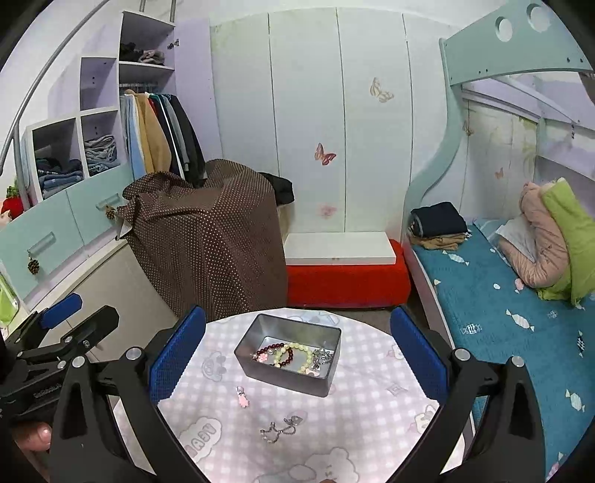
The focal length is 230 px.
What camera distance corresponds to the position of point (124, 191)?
2.556ft

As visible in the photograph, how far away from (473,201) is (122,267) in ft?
6.43

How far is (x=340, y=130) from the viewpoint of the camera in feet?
3.82

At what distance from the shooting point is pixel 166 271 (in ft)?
2.77

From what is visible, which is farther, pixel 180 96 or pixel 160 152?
pixel 180 96

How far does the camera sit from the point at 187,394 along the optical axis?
293mm

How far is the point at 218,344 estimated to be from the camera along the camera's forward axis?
1.298 feet

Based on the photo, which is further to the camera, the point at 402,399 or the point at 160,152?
the point at 160,152

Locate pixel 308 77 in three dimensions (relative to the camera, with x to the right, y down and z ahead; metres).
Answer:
(0.060, -0.915, 1.034)

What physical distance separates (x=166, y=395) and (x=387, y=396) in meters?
0.33

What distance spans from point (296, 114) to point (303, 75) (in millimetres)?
245

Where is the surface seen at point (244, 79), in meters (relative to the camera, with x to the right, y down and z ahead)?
(-0.307, -0.946, 1.069)

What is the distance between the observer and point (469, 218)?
48.70 inches

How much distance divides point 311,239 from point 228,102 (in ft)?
3.25

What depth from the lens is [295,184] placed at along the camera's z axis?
53.38 inches

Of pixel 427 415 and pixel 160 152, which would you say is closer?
pixel 427 415

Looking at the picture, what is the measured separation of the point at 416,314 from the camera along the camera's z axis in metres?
1.22
